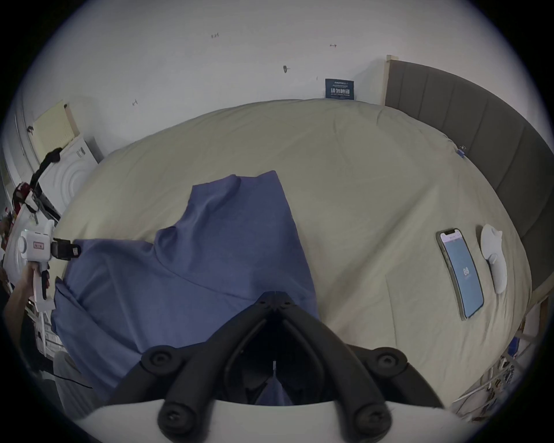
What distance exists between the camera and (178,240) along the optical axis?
19.5cm

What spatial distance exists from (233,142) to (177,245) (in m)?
0.30

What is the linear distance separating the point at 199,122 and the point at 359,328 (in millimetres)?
830

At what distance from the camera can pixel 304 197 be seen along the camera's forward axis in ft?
0.77

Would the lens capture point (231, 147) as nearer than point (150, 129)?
Yes

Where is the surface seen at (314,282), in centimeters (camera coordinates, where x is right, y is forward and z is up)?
(3.9, 16.0, -6.3)

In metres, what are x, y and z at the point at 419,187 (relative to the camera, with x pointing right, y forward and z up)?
(0.262, 0.222, 0.064)

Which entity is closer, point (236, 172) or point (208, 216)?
point (208, 216)

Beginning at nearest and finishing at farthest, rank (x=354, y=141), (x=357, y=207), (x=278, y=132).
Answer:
(x=357, y=207) → (x=354, y=141) → (x=278, y=132)

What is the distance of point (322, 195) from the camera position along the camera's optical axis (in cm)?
23.2

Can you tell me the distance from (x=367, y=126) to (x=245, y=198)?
0.43 m

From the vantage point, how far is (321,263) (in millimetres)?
172

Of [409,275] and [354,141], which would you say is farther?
[354,141]

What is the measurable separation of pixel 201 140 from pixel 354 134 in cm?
43.7

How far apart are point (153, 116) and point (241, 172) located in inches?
40.62

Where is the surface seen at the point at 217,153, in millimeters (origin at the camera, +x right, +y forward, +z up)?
(-141, 347, 160)

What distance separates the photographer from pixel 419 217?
7.42 inches

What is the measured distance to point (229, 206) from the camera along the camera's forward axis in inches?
8.87

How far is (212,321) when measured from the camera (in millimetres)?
141

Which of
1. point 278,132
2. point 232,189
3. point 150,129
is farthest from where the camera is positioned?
point 150,129

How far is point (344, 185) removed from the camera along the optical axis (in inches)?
9.49

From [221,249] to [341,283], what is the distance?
0.462ft

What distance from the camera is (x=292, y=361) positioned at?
0.229ft
